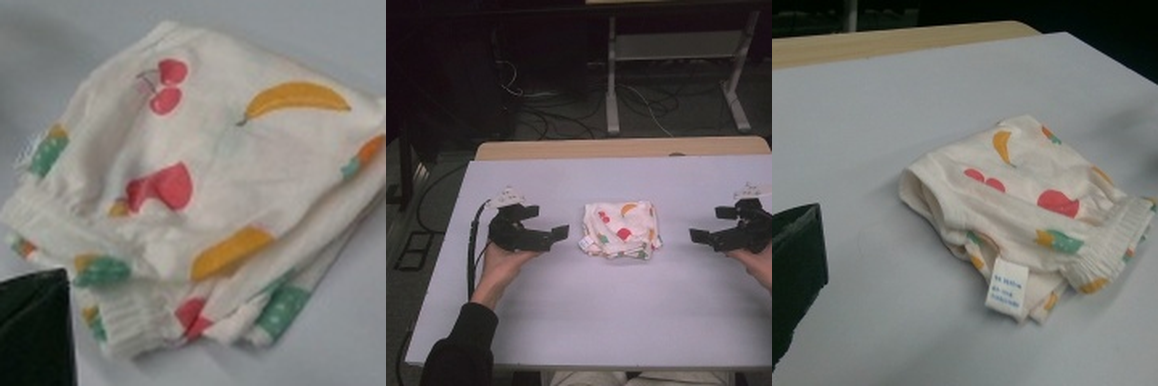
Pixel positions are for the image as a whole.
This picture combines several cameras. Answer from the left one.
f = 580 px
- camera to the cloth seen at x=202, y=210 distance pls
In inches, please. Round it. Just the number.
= 9
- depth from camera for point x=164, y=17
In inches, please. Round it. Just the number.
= 15
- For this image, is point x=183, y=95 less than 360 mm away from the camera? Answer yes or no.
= yes
